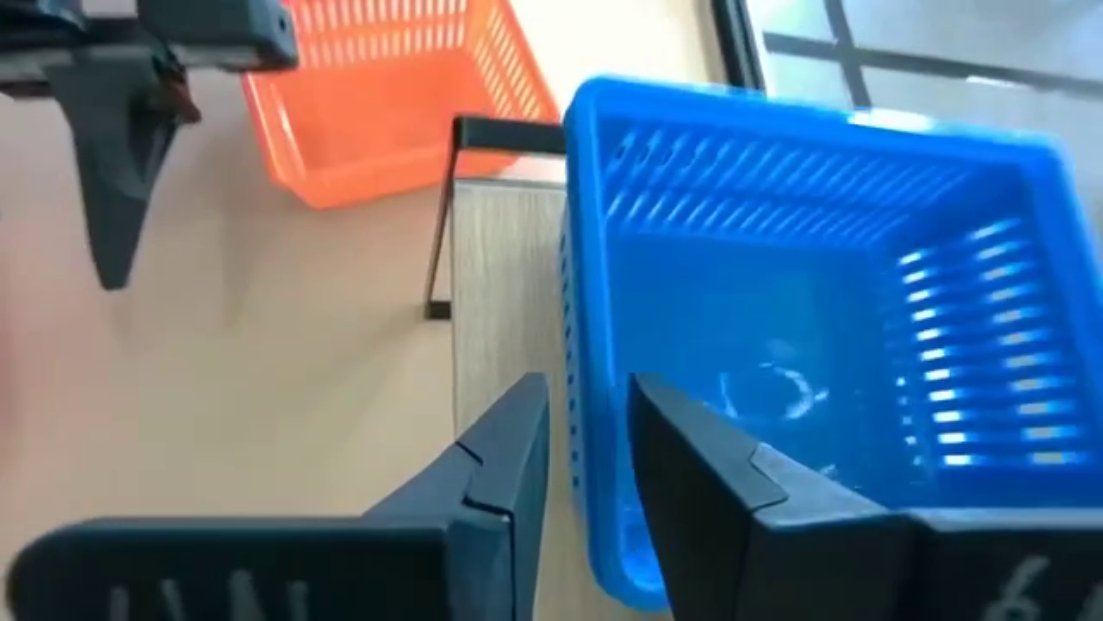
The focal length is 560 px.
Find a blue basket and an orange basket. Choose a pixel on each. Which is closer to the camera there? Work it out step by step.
Blue basket: pixel (829, 264), depth ~ 19.5 cm
Orange basket: pixel (411, 62), depth ~ 35.8 cm
Comparison: 19.5 < 35.8
Closer: blue basket
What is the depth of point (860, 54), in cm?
179.1
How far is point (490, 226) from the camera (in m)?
0.183
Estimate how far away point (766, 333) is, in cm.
18.3
